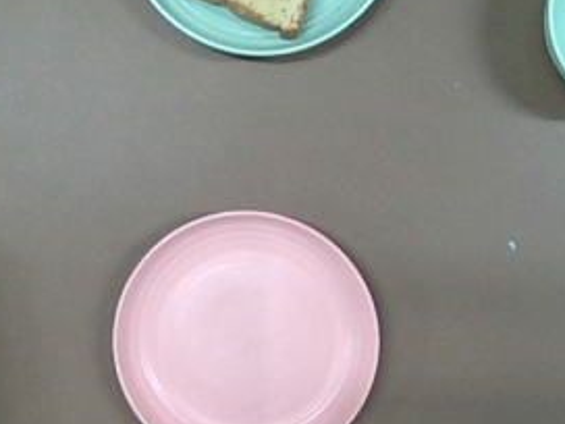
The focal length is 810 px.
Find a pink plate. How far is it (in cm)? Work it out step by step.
Location: (246, 323)
Opposite edges: (113, 341), (379, 341)
Apparent size = 379 − 113 = 266 px
Actual size ≈ 20.1 cm
Distance = focal length × actual size / apparent size = 810 × 20.1 / 266 = 61.2 cm
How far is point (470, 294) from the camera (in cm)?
60.9
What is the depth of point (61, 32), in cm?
59.2
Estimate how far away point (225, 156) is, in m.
0.60
